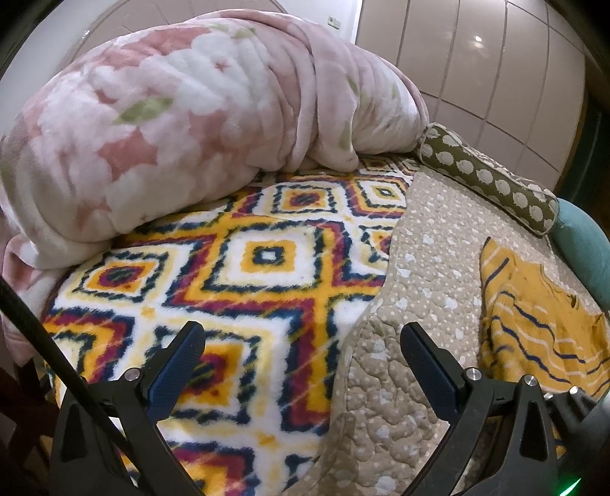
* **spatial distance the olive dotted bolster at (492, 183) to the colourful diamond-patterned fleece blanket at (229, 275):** 557 millimetres
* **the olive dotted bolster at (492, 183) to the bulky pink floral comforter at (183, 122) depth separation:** 215 millimetres
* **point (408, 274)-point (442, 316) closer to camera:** point (442, 316)
